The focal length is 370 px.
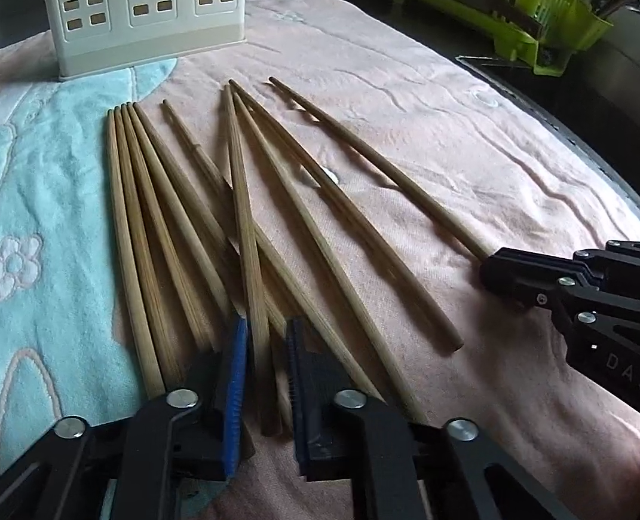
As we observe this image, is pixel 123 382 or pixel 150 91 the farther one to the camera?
pixel 150 91

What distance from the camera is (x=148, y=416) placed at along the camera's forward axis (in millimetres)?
68

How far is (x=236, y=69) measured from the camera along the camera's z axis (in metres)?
0.28

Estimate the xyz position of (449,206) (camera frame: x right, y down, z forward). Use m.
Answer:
(0.075, -0.029, 0.201)

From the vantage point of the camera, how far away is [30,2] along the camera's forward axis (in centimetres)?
56.4

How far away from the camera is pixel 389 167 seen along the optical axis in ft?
0.69

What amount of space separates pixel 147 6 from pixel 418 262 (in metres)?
0.30

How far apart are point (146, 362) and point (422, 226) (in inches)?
5.75

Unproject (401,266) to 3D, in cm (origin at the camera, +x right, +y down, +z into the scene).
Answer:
(3.8, 0.3, 16.6)

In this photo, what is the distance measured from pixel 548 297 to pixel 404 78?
0.25 metres

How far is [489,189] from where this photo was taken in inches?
8.62

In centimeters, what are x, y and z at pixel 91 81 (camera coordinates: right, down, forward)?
(-19.5, -15.4, 24.7)

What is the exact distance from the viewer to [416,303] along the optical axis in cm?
15.9

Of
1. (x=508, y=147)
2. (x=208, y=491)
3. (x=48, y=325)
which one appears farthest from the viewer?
(x=508, y=147)

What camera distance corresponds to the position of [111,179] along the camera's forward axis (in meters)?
0.17

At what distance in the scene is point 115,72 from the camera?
10.28 inches

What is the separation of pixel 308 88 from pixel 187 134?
0.11 meters

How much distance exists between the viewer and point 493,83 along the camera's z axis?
0.42 meters

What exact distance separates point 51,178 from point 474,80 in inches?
15.85

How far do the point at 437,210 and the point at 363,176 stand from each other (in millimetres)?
47

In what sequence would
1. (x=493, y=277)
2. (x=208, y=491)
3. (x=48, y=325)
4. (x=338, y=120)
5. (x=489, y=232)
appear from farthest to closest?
(x=338, y=120), (x=489, y=232), (x=493, y=277), (x=48, y=325), (x=208, y=491)

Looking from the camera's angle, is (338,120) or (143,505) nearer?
(143,505)

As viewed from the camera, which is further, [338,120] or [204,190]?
[338,120]
